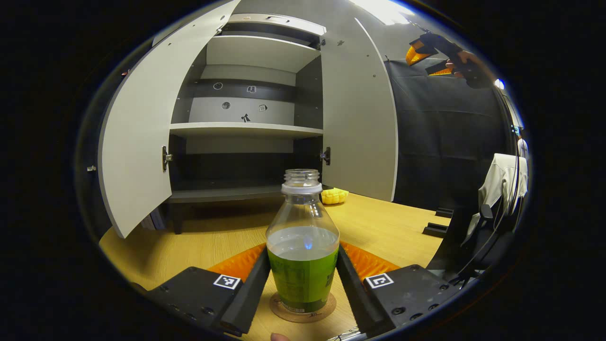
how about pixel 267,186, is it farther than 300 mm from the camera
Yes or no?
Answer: Yes
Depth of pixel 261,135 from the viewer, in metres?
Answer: 0.505 m
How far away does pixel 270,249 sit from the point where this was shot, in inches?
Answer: 4.2 in
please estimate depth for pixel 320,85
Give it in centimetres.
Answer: 49.5 cm
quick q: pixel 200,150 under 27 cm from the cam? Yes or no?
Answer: No
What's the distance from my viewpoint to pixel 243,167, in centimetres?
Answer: 60.3 cm
